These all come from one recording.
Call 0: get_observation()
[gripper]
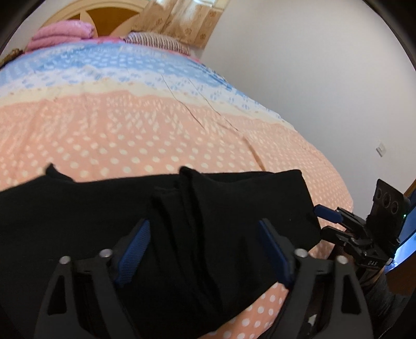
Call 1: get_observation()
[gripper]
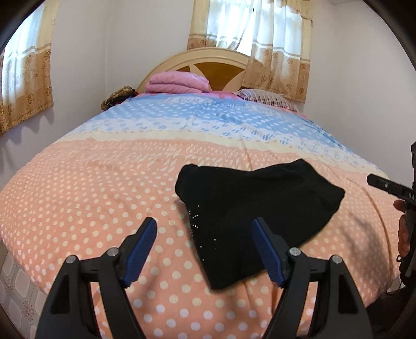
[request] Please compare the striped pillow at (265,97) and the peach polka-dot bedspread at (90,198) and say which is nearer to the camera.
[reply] peach polka-dot bedspread
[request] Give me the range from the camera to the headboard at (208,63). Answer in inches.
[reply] 55.7
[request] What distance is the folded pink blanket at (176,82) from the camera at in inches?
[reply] 47.9
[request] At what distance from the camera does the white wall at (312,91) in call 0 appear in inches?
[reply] 39.0
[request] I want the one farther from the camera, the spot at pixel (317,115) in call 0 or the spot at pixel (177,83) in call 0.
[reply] spot at pixel (317,115) in call 0
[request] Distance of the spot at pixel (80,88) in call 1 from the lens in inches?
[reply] 43.4
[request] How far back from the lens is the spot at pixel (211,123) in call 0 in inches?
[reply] 12.0
